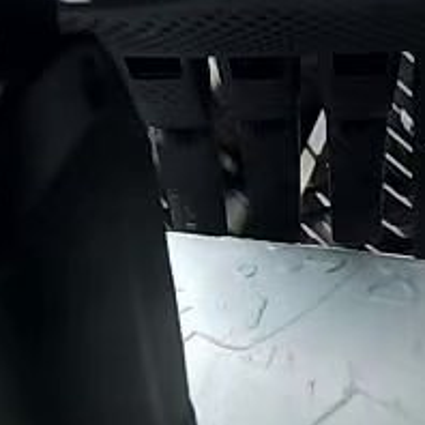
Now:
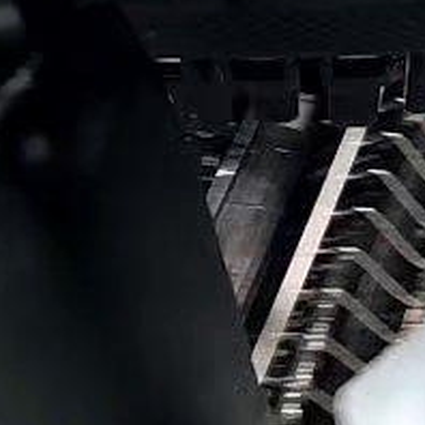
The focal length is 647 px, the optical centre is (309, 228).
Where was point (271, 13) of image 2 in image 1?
on the gripper
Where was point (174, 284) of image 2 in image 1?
on the gripper
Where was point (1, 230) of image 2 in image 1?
on the gripper
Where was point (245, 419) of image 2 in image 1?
on the gripper
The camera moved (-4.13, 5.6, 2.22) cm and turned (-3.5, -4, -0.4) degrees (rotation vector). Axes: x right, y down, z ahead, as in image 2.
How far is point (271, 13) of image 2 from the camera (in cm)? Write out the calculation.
Same point in image 1: it moves with the camera, so can't triangulate
Depth by eye ≈ 6.8 cm
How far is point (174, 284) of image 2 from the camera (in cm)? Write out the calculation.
Same point in image 1: it moves with the camera, so can't triangulate
Depth by eye ≈ 6.7 cm
